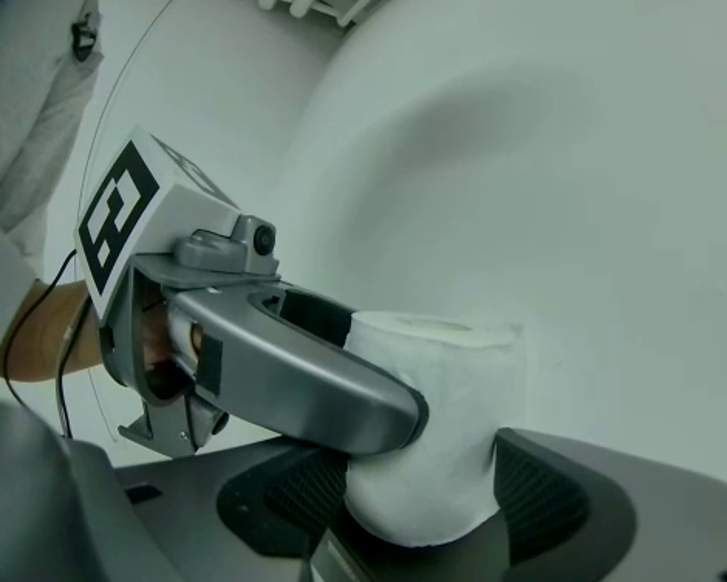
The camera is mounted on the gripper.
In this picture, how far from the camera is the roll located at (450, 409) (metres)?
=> Around 0.070 metres
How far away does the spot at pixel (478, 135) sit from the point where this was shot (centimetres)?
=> Around 21.4 centimetres
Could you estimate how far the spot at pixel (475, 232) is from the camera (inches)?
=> Around 7.6 inches
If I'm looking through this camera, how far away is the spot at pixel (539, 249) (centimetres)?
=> Around 14.8 centimetres
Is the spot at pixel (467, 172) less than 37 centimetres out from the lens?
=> Yep
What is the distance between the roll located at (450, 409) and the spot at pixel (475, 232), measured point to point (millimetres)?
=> Around 172 millimetres
